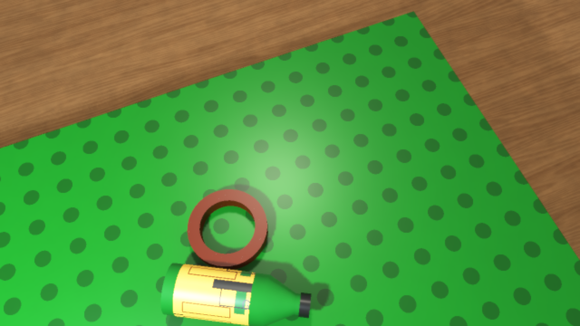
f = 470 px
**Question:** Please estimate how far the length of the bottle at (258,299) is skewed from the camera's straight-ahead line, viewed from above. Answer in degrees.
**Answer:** 83°

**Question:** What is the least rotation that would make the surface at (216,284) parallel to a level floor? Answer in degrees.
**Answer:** 12°

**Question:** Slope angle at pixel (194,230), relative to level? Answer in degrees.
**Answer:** 1°

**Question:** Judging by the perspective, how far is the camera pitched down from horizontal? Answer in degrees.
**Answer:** 65°

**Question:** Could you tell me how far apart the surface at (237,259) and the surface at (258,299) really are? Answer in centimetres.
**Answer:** 8 cm

